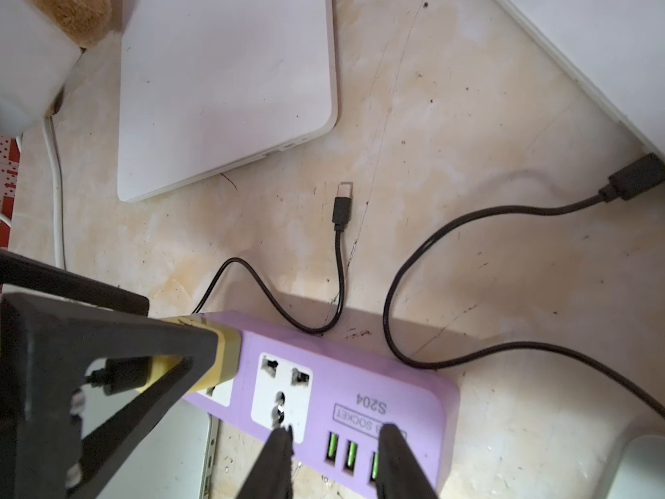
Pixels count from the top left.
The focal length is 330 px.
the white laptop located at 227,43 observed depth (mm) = 230
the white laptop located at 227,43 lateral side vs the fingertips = left
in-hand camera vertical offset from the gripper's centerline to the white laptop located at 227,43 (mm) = up by 115
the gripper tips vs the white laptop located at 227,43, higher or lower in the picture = lower
